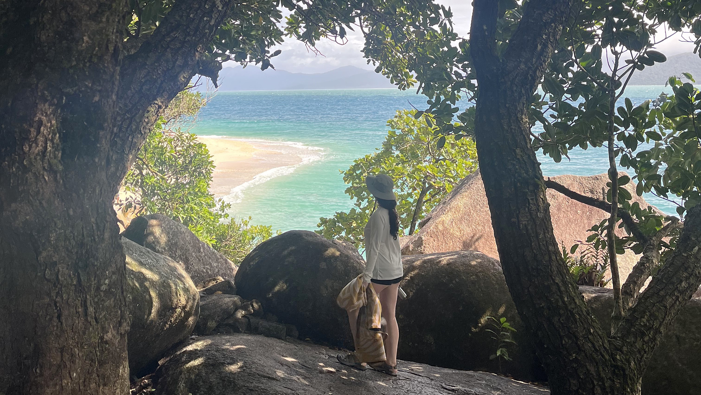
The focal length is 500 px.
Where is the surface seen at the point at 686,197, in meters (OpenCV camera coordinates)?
(2.78, 0.00, 4.16)

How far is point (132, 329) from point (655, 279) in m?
4.15

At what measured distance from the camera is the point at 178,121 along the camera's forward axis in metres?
13.2

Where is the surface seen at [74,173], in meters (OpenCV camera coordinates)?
(-1.62, -0.14, 2.96)

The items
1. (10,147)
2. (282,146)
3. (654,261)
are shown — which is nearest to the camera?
(10,147)

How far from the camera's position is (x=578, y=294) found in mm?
3400

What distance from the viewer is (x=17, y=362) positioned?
2.88m

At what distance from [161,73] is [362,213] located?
27.0 ft

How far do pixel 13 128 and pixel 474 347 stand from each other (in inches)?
201

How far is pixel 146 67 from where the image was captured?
3.39 m

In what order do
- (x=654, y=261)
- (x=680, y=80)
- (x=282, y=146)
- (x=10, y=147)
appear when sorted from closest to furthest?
(x=10, y=147) → (x=654, y=261) → (x=680, y=80) → (x=282, y=146)

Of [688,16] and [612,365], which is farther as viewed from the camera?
[688,16]

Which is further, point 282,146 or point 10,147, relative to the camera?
point 282,146

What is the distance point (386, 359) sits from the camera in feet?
16.4

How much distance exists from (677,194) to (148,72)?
4281 mm

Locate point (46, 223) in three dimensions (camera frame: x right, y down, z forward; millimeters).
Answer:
(-1728, 146, 2865)

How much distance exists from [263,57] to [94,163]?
11.1ft

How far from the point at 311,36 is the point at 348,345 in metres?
3.79

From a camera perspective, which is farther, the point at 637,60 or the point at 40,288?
the point at 637,60

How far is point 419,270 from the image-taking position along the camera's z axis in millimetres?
6430

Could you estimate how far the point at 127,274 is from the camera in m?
4.49

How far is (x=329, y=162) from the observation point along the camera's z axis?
40500mm

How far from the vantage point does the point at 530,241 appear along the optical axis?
11.0 feet
